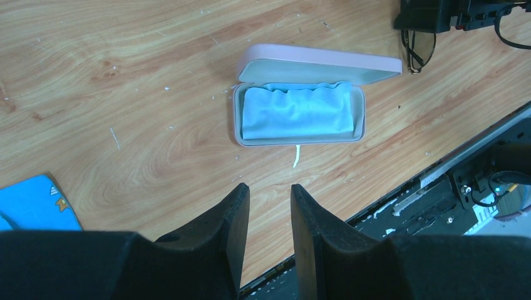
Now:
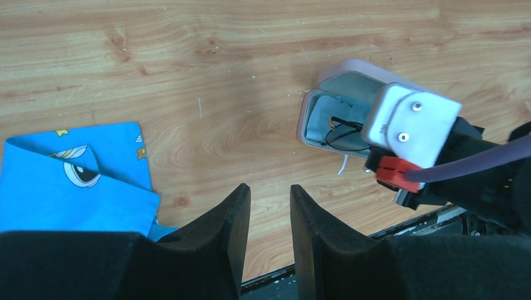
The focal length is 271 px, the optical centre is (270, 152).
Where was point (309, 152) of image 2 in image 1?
[252, 153]
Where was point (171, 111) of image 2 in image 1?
[83, 151]
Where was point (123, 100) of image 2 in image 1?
[24, 154]
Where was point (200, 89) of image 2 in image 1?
[109, 118]
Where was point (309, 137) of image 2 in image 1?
[247, 137]
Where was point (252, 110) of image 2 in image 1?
[175, 125]
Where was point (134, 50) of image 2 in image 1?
[18, 96]
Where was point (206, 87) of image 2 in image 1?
[115, 114]
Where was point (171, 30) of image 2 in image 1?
[55, 63]
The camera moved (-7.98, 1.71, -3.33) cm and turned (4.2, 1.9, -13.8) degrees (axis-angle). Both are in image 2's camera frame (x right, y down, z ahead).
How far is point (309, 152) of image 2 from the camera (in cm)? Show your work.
Same point in image 1: (252, 153)
Lens distortion: small
Corrected for the turn = (252, 153) rotated by (-4.2, -1.9, 13.8) degrees = (241, 167)
Parallax in x = 241 - 309 = -68 px
Pixels from centre = 241 - 270 = -29 px
Depth = (focal length * move right - pixels from centre * move ahead) / parallax = (271 * (-7.98) - (-29) * (-3.33)) / (-68) = (-2162.58 - 96.57) / (-68) = -2259.15 / (-68) = 33.2 cm
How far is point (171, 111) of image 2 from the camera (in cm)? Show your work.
Same point in image 1: (83, 151)
Lens distortion: small
Corrected for the turn = (83, 151) rotated by (-4.2, -1.9, 13.8) degrees = (74, 124)
Parallax in x = 74 - 171 = -97 px
Pixels from centre = 74 - 270 = -196 px
Depth = (focal length * move right - pixels from centre * move ahead) / parallax = (271 * (-7.98) - (-196) * (-3.33)) / (-97) = (-2162.58 - 652.68) / (-97) = -2815.26 / (-97) = 29.0 cm
